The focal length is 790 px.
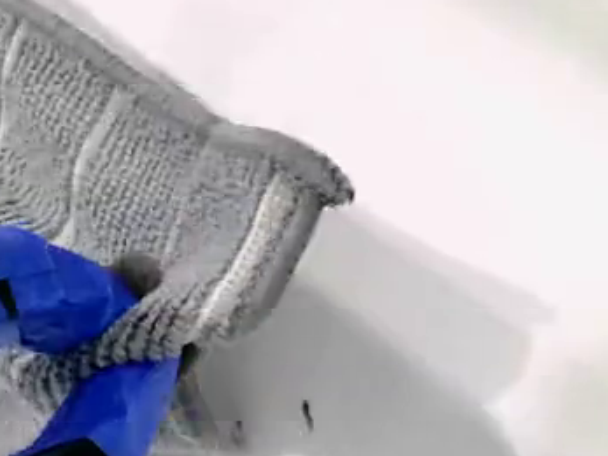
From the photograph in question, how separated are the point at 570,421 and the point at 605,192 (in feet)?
0.17

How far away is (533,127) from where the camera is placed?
7.21 inches

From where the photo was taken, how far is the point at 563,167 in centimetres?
18.1

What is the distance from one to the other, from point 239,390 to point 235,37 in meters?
0.10

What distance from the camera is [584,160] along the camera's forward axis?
180mm

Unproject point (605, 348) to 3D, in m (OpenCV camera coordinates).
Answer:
(0.066, 0.027, 0.181)

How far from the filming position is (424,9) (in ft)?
0.63

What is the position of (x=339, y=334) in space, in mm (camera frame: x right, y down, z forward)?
(9, 27, 205)

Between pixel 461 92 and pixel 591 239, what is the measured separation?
44 millimetres

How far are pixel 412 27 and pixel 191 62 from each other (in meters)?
0.06

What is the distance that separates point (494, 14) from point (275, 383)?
10.7 cm

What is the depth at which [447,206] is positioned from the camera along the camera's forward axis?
0.627ft

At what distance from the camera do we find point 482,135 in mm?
187

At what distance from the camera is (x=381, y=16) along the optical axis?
0.20 m

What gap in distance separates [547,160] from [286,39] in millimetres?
70

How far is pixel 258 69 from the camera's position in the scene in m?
0.21

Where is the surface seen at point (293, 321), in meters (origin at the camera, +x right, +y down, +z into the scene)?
(-0.003, 0.025, 0.210)

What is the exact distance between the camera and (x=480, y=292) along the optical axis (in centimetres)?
19.0
